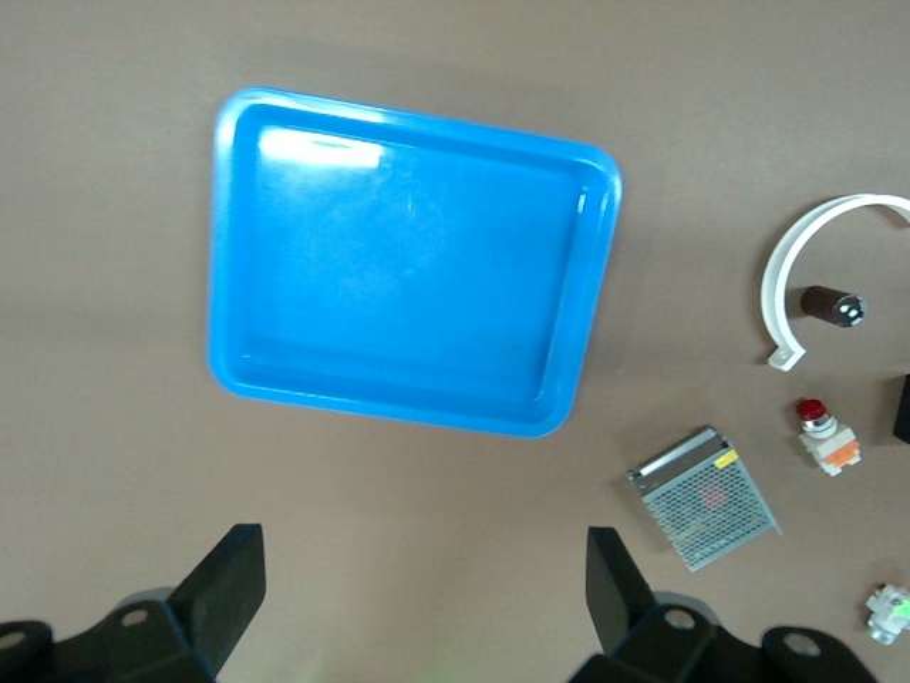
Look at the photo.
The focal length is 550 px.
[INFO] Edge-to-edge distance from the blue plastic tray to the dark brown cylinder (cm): 20.1
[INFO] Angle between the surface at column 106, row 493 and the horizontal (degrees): 0
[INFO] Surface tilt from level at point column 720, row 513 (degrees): 3
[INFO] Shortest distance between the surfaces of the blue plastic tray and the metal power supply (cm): 10.2
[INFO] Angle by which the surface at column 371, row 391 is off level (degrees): 65
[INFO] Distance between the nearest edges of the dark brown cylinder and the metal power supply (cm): 13.8
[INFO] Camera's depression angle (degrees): 74
